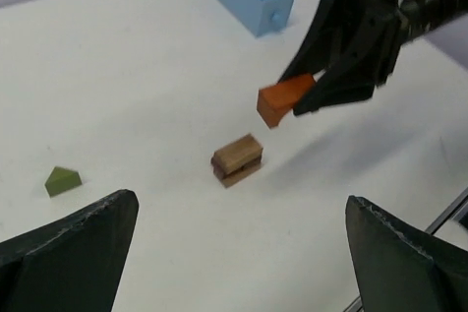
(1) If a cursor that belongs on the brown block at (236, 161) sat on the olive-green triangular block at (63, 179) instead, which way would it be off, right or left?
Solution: left
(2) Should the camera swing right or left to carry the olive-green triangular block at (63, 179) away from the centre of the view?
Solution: right
